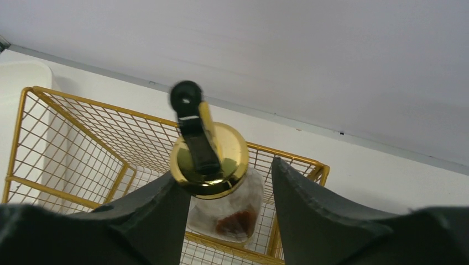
tool tip to the gold pourer (cm) = 5.9
